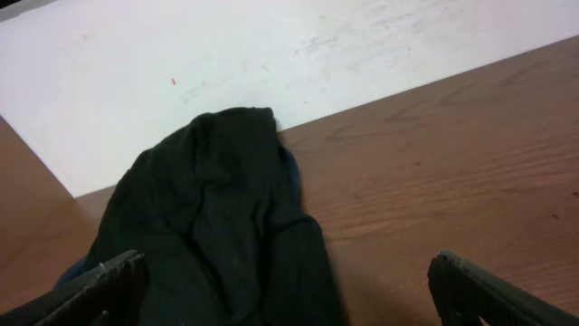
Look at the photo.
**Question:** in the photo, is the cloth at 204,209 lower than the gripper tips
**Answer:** No.

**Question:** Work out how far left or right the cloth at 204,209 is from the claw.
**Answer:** 0.103 m left, more or less.

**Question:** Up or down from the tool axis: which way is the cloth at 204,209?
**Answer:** It's down.

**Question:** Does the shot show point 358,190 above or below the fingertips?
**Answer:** In the shot, point 358,190 is above the fingertips.

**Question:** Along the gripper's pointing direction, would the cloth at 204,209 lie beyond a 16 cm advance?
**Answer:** Yes.

